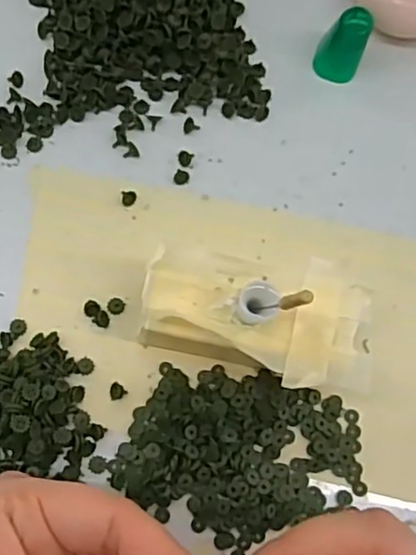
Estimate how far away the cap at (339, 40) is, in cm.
27.7
